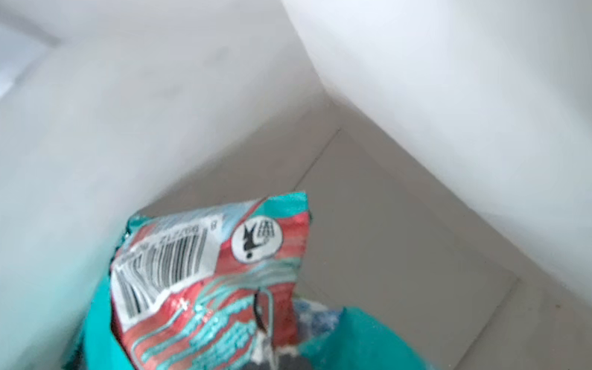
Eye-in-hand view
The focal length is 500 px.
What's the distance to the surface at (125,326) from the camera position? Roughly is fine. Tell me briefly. 129 millimetres.
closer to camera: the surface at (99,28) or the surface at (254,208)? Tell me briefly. Going with the surface at (99,28).
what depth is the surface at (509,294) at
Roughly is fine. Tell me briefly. It's 258 millimetres away.
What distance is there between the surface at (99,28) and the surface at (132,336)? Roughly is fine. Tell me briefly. I get 75 millimetres.
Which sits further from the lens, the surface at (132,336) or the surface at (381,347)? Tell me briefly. It's the surface at (132,336).
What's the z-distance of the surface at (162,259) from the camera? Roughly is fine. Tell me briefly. That's 123 millimetres.
